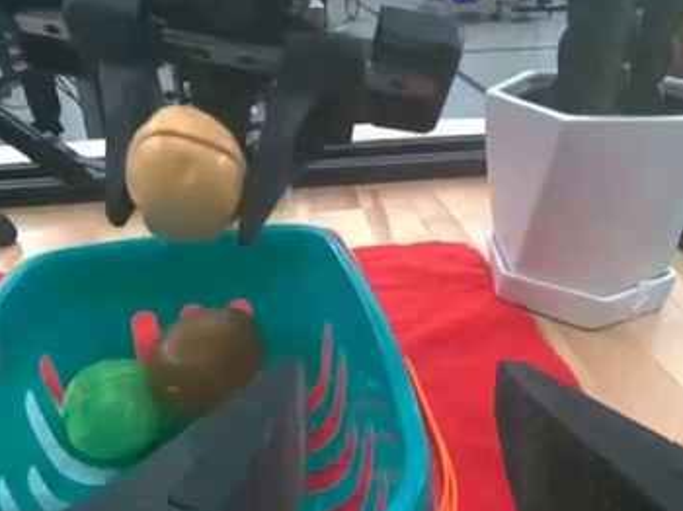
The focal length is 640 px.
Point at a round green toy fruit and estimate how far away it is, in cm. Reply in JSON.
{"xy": [112, 410], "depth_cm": 29.6}
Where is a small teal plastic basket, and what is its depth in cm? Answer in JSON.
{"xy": [363, 391], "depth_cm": 27.3}
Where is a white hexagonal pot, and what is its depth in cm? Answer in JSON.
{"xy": [603, 194], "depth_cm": 37.4}
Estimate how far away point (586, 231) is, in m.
0.39
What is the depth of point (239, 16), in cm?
24.9
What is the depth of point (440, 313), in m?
0.43
